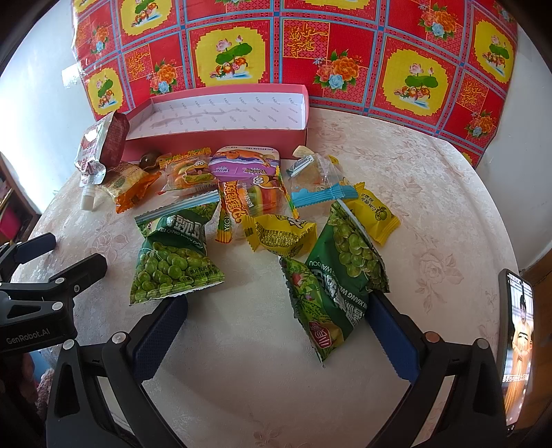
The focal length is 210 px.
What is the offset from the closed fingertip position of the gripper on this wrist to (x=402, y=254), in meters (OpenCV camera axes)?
(0.087, -0.020, 0.000)

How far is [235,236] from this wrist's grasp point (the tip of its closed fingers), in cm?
4.3

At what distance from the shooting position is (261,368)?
8.9cm

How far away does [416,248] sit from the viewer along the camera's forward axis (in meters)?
0.132

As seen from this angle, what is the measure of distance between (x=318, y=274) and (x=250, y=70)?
12.40 inches

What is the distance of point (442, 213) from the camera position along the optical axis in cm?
15.4

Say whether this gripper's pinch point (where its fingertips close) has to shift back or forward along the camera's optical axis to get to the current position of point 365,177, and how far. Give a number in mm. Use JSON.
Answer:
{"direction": "forward", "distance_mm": 49}

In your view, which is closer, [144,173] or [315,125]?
[144,173]

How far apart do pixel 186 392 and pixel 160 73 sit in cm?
42.7

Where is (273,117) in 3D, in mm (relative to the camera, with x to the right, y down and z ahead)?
(-4, -148, 250)

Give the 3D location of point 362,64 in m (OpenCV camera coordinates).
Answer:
(0.125, -0.242, 0.220)

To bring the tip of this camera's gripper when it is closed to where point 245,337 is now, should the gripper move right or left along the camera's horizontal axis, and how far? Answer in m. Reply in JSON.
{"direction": "left", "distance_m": 0.017}

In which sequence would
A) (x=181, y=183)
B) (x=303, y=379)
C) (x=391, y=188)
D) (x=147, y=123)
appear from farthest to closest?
(x=147, y=123), (x=391, y=188), (x=181, y=183), (x=303, y=379)

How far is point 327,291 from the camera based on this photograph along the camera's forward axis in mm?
88

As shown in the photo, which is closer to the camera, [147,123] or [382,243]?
[382,243]

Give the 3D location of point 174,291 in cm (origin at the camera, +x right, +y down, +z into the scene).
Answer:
(-4.9, 2.9, 9.0)

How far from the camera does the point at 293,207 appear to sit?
128 mm

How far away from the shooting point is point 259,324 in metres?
0.103

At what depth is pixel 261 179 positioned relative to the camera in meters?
0.141

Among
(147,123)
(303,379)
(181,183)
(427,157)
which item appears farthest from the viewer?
(147,123)

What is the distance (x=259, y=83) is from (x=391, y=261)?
307 millimetres

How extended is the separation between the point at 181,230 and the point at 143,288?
38 mm

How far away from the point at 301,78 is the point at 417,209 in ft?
0.819

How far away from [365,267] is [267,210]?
0.065m

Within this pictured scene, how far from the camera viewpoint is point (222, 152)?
0.173m

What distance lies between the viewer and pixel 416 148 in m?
0.227
